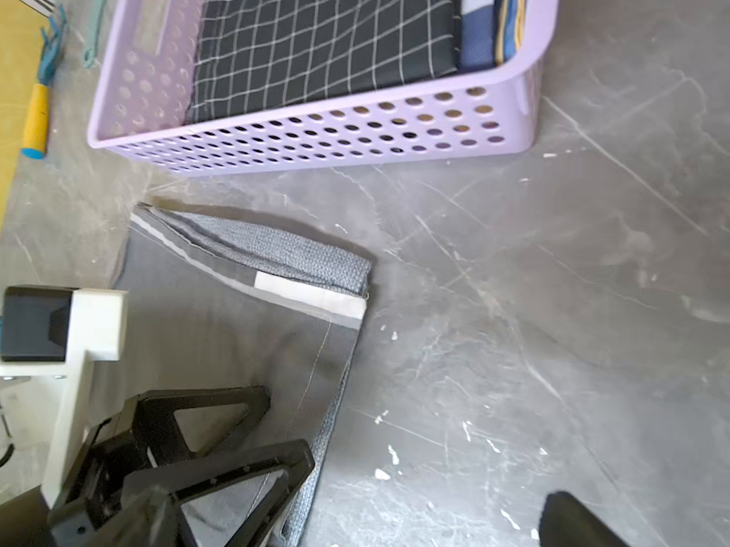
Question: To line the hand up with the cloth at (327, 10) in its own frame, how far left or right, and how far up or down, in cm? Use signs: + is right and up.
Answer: -1.7, 12.4

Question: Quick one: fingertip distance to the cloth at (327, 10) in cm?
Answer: 27.8

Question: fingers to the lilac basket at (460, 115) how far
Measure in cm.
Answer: 17.2

